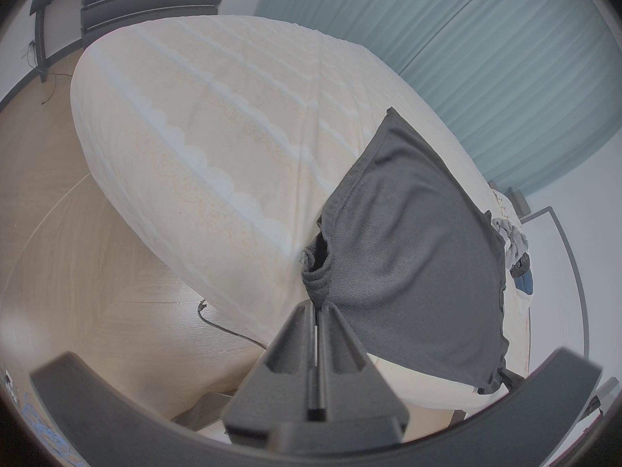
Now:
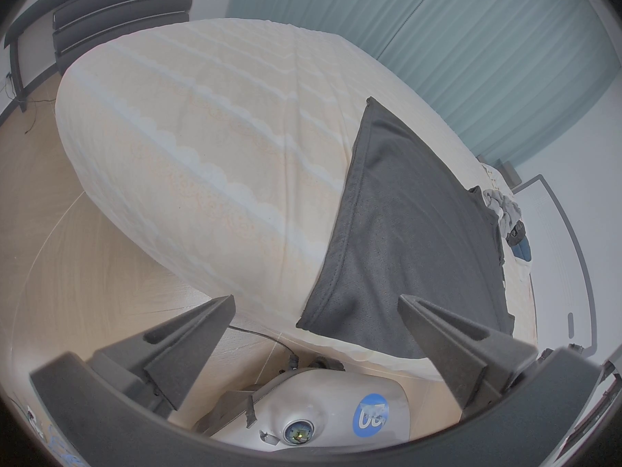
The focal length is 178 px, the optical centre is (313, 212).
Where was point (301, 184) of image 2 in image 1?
[312, 200]
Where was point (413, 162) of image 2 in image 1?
[428, 186]
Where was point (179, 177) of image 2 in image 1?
[183, 179]
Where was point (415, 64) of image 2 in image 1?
[436, 83]
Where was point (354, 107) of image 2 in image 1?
[374, 121]
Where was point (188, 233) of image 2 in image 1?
[186, 241]
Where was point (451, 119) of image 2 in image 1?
[466, 142]
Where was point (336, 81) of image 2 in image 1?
[358, 93]
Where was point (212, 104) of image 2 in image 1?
[228, 103]
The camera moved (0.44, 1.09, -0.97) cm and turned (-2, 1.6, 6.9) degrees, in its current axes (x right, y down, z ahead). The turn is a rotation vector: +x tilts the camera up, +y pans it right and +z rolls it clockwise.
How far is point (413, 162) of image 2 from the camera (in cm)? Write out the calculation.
Same point in image 1: (428, 186)
Lens distortion: too large to triangulate
Depth ≈ 28.3 cm
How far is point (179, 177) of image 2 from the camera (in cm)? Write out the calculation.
Same point in image 1: (183, 179)
Lens distortion: too large to triangulate
Depth ≈ 11.5 cm
